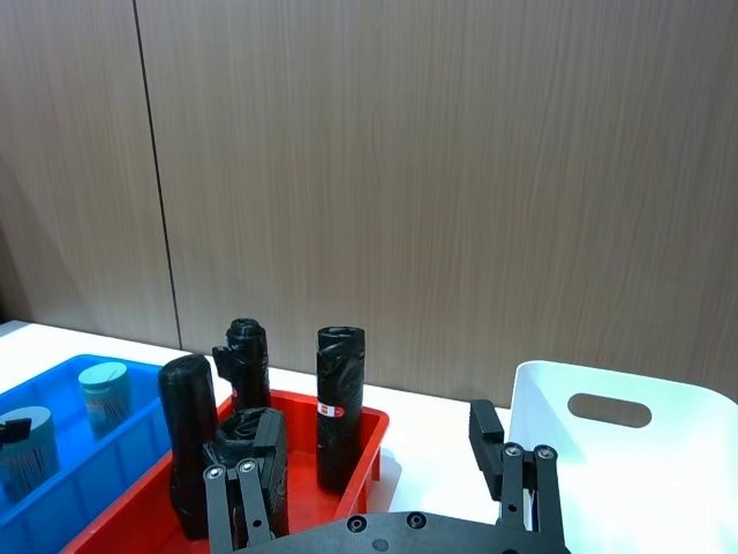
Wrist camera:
If I'm looking through this camera, how far away is the spot at x=277, y=149?
It's 59.2 centimeters away.

How much extra depth does the spot at x=43, y=248 have over the spot at x=239, y=402?
About 31.3 centimeters further away.

In this photo, does the spot at x=721, y=495 lie less than 26 centimeters from the point the shot was taken from? Return a boolean.
false

